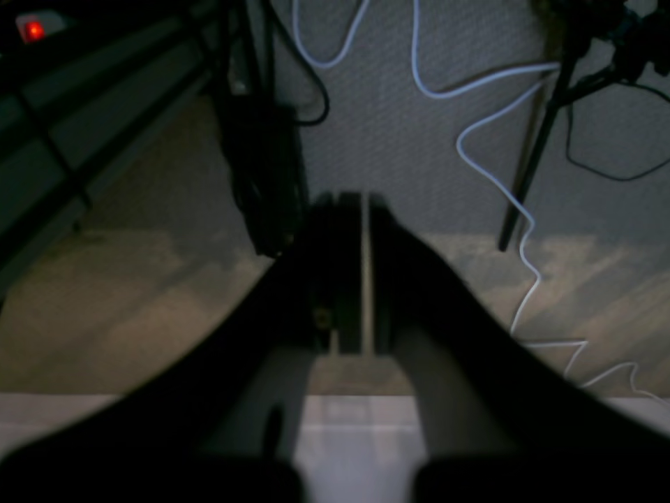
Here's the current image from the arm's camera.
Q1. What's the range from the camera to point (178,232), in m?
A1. Maybe 0.762m.

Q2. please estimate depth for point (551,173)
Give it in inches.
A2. It's roughly 26.8in from the lens.

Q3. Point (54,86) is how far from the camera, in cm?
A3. Maybe 20.2cm.

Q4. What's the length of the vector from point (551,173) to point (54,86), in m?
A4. My estimate is 0.728m.

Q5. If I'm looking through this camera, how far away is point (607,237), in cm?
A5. Point (607,237) sits about 77.9cm away.

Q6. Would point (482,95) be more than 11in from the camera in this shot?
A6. yes

